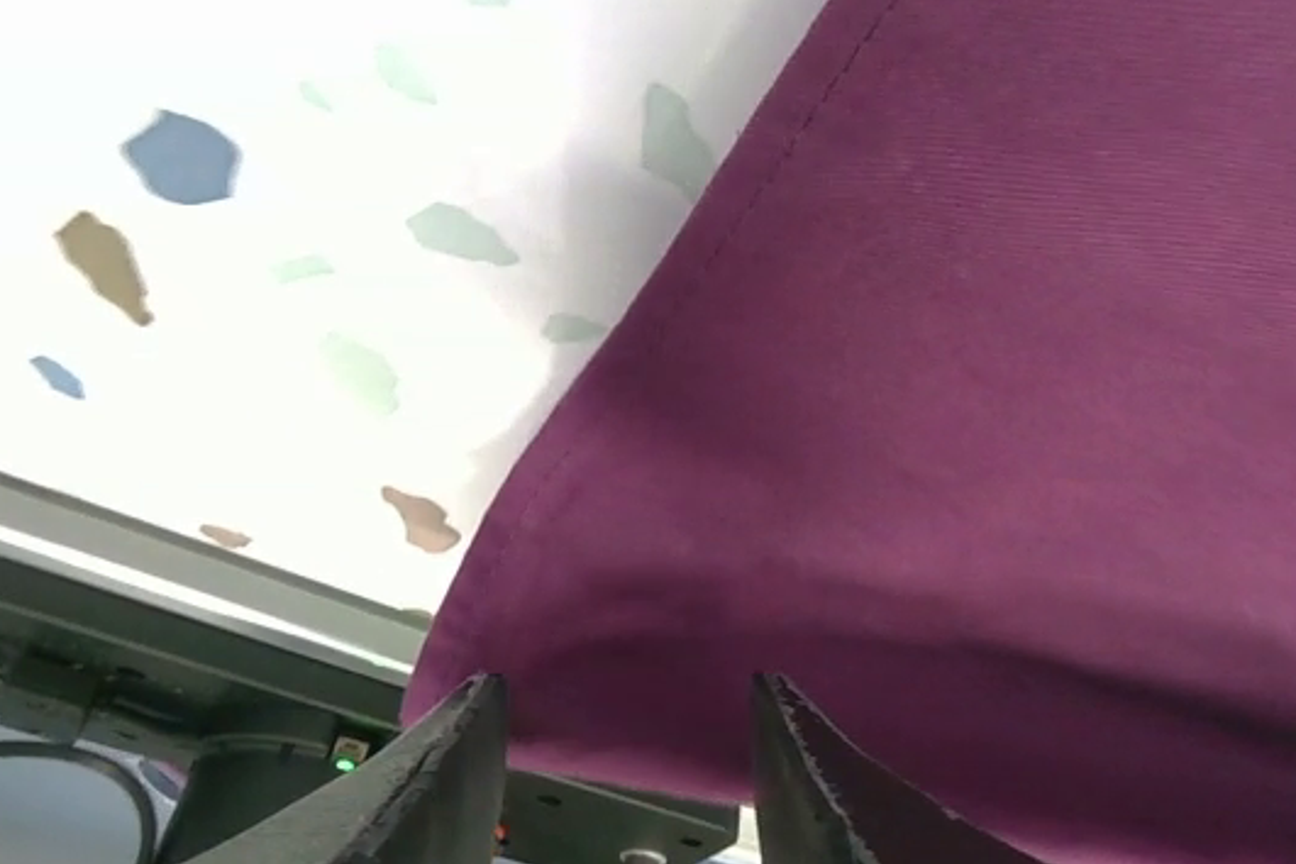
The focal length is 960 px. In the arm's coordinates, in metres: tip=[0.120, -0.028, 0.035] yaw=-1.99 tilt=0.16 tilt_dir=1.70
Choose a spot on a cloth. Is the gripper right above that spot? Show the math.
Cloth: pixel (1011, 421)
Going straight down, the gripper lands at: (648, 578)
Gap right in the picture ≈ 0.049 m
Gap up in the picture ≈ 0.039 m
Picture right, in the arm's axes = (cos(yaw), sin(yaw)) = (cos(-1.99), sin(-1.99)) = (-0.407, -0.913)
Picture up, in the arm's axes = (-sin(yaw), cos(yaw)) = (0.913, -0.407)
Move = gap right * picture right + gap up * picture up = 0.049 * (-0.407, -0.913) + 0.039 * (0.913, -0.407) = (0.016, -0.061) m
Goal = tip + move = (0.120, -0.028) + (0.016, -0.061) = (0.136, -0.089) m
Distance to move = sqrt(0.016^2 + (-0.061)^2) = 0.063 m
Lined up (within 0.02 m)? 0.063 >= 0.02, so no
